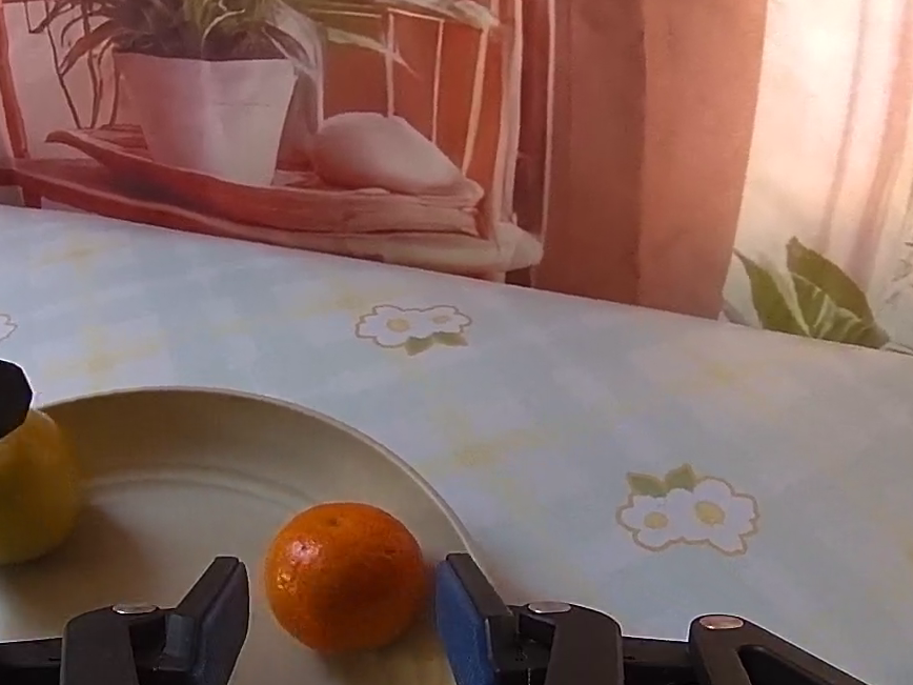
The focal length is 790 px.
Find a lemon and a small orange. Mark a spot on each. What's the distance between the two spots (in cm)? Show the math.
Lemon: pixel (7, 500), depth ≈ 19.8 cm
Small orange: pixel (346, 576), depth ≈ 17.7 cm
Difference across the image ≈ 9.3 cm
Depth difference = 19.8 - 17.7 = 2.1 cm
Total distance = √(difference across the image² + depth difference²) = √(9.3² + 2.1²) = 9.5 cm
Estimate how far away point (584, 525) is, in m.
0.225
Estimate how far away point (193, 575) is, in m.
0.213
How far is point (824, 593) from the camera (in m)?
0.192
